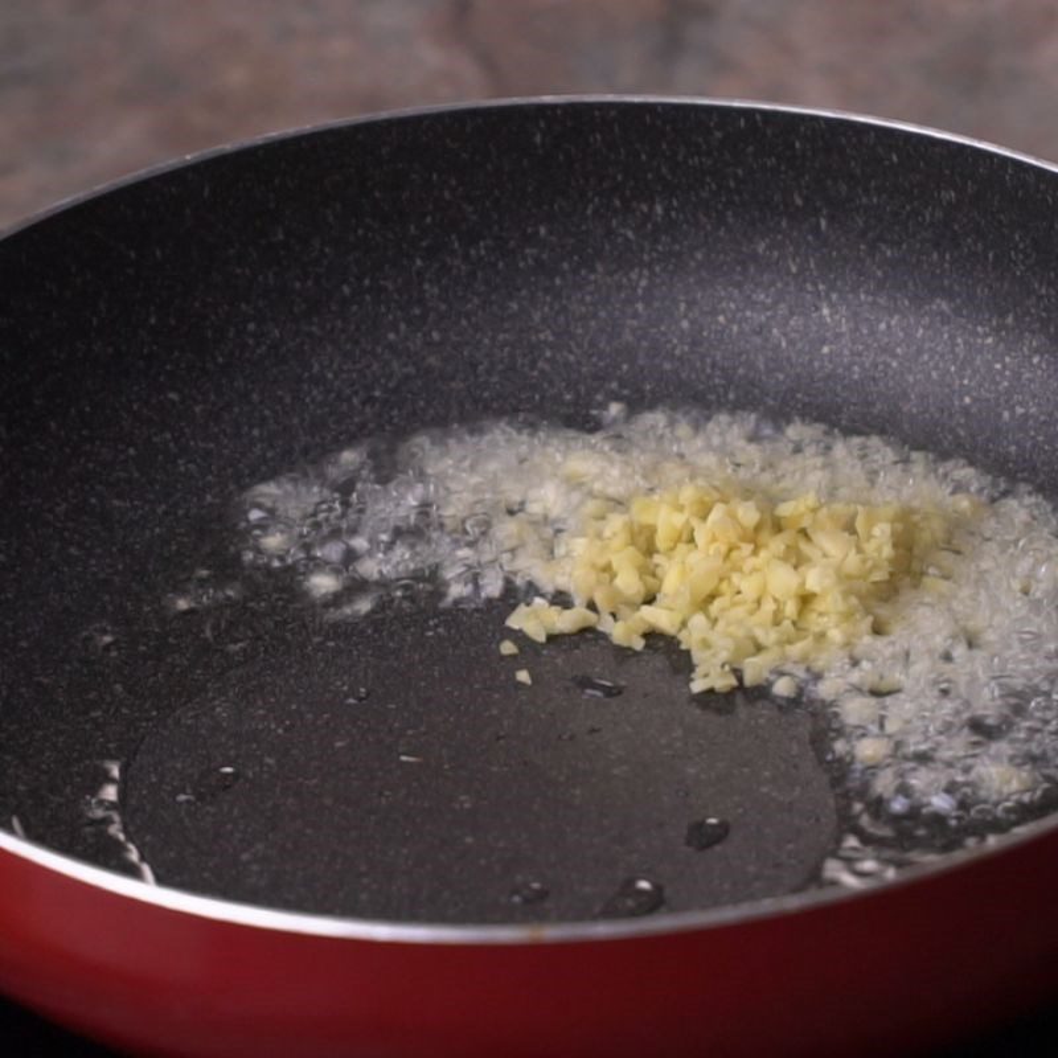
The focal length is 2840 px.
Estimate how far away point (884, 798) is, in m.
0.52
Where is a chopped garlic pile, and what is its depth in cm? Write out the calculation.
Location: (737, 575)
Opposite edges: (511, 615), (939, 564)
Span in pixels = sqrt((939 - 511)^2 + (615 - 564)^2) = 431 px
Real span ≈ 8.5 cm
Distance from the camera = focal length * real span / span in pixels = 2840 * 8.5 / 431 = 56.0 cm
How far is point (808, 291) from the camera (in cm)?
65.7
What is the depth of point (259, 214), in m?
0.66
